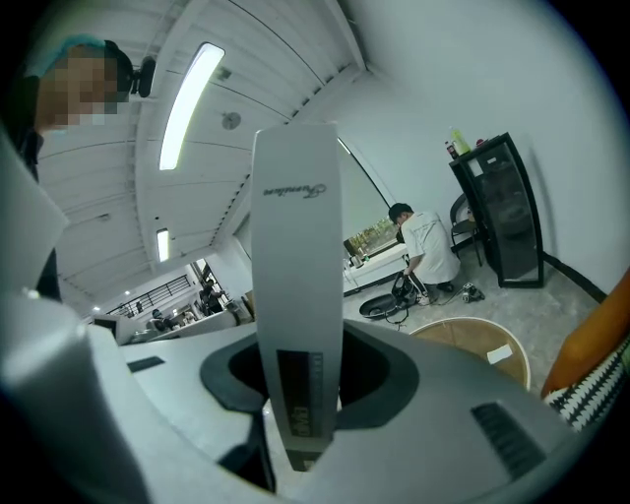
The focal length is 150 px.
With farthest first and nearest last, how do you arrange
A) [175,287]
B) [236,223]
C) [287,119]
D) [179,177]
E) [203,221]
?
[175,287] > [236,223] > [203,221] > [287,119] > [179,177]

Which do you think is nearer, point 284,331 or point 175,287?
point 284,331

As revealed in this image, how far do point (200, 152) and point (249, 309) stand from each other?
4.182m

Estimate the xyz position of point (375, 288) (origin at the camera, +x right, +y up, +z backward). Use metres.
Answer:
(0.954, -0.632, -2.113)

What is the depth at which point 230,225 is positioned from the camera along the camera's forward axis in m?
3.437

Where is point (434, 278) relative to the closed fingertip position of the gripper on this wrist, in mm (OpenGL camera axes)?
(1116, -230, -1018)

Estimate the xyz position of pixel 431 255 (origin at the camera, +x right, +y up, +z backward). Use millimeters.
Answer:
(1046, -75, -1110)

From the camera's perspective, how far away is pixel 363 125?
5.144 ft

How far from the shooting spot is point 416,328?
1018 mm

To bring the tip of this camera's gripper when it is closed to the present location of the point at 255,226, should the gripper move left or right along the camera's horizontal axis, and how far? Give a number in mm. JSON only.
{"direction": "left", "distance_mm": 18}

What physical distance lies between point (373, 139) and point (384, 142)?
0.143m

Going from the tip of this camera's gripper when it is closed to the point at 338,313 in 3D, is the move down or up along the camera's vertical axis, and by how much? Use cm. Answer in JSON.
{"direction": "up", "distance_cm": 2.4}

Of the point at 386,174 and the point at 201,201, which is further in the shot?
the point at 201,201

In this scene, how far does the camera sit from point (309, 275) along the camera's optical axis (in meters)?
0.061

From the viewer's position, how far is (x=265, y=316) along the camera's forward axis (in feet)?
0.211

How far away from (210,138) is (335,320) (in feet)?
7.473

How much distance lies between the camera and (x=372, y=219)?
209.1 cm

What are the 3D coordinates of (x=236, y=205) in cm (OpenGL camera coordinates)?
(-161.6, 89.5, -297.0)

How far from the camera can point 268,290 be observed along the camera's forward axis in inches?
2.48

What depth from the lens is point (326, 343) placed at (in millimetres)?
62

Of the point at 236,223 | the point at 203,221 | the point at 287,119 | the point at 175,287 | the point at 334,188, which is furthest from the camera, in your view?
the point at 175,287

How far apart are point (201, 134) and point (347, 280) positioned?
9.318 ft

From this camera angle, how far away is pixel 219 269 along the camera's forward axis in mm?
4543

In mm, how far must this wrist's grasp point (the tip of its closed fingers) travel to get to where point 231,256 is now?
4434

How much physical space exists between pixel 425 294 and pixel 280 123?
2863 millimetres

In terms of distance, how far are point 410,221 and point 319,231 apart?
57.77 inches

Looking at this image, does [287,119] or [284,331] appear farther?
[287,119]
